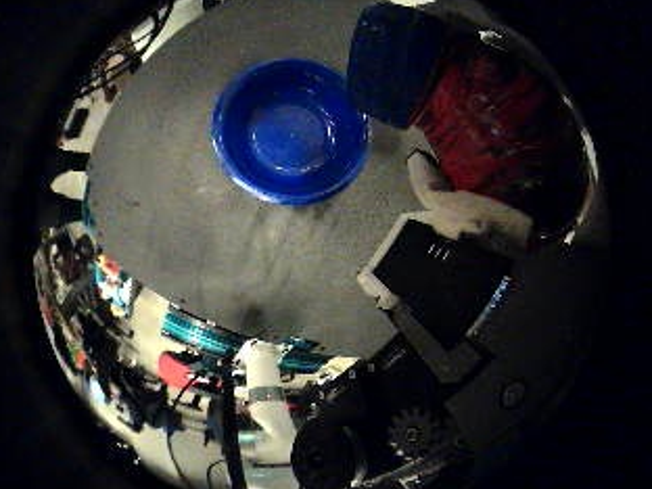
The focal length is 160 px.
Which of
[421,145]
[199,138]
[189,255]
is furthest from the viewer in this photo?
[421,145]

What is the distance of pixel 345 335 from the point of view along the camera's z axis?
0.327 m

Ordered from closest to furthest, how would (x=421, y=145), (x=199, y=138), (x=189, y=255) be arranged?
(x=199, y=138) < (x=189, y=255) < (x=421, y=145)

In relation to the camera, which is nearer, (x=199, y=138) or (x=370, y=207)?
(x=199, y=138)

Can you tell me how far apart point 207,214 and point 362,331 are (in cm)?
37.1

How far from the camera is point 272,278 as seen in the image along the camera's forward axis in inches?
9.38

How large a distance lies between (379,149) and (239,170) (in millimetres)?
204

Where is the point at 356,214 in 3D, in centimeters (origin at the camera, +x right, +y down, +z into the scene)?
(4.7, -4.7, 24.5)

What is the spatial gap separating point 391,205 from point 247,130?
23.8 centimetres

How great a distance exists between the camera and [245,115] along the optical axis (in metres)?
0.135

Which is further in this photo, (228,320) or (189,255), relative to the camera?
(228,320)

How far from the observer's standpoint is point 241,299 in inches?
9.21

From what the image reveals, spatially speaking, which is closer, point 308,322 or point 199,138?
point 199,138

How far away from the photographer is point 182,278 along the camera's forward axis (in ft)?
0.636

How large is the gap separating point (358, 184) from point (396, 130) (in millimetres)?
118

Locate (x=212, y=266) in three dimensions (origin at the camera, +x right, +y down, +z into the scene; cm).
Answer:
(-16.6, 3.4, 20.4)

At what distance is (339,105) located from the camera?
156 mm

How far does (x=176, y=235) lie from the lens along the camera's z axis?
6.83 inches

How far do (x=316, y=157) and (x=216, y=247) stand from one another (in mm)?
184

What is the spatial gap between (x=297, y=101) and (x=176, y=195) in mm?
203

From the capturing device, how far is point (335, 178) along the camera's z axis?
16.8 centimetres

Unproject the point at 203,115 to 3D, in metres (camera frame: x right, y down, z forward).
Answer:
(-0.160, -0.168, 0.136)

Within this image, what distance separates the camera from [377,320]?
33.9cm
